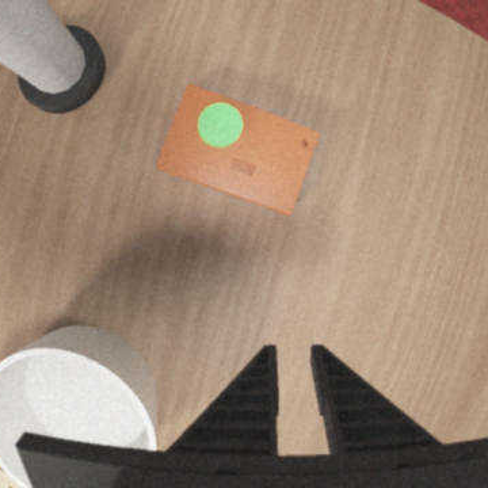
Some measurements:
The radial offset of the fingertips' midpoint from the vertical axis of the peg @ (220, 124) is 123 millimeters.
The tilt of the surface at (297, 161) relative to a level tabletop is 0 deg.
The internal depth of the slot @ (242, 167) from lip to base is 6 millimeters.
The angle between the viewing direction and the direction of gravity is 7 deg.
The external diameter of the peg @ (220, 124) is 39 millimeters.
